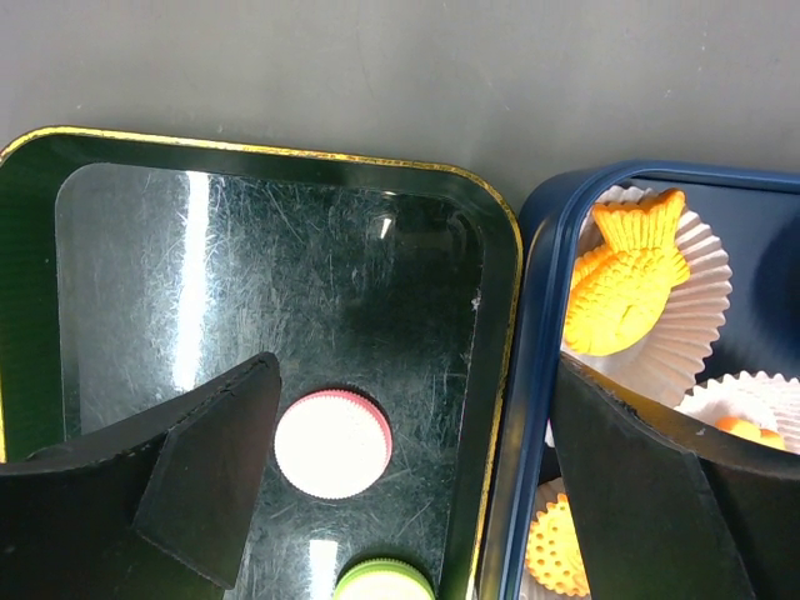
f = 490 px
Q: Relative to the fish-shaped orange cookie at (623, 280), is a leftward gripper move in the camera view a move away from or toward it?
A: Away from
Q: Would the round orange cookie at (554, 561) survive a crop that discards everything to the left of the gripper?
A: Yes
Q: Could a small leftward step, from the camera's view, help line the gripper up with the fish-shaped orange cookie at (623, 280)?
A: No
